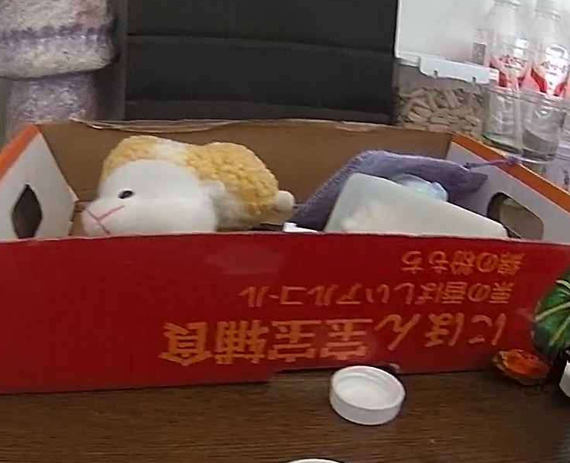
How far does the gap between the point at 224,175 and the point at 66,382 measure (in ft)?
0.491

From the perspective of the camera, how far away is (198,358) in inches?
8.83

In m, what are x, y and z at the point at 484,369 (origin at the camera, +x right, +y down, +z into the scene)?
(0.097, 0.063, 0.262)

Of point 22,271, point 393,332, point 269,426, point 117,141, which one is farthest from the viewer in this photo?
point 117,141

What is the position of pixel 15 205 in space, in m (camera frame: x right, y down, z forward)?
(-0.140, -0.018, 0.281)

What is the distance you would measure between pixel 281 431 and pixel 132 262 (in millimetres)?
85

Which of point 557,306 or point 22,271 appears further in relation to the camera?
point 557,306

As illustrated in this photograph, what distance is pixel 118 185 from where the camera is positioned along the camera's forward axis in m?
0.269

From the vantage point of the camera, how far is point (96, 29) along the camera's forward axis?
511mm

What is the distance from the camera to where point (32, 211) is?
30.7 centimetres

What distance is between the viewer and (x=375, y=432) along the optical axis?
0.705 ft

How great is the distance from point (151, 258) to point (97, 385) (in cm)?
6.3

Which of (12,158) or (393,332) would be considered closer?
(393,332)

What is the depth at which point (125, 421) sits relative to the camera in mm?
208

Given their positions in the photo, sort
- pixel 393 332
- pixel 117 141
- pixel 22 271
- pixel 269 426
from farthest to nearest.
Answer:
pixel 117 141 > pixel 393 332 > pixel 269 426 > pixel 22 271

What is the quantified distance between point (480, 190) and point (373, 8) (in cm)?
21.7

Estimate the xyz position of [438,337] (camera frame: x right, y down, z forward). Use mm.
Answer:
(68, 44, 246)

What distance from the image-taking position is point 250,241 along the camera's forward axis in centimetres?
20.6

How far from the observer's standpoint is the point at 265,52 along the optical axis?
1.739 feet

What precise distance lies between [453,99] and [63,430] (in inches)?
19.41

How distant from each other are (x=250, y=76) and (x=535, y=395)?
1.291ft

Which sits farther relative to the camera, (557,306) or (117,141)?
(117,141)

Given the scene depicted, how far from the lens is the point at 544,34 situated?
24.44 inches
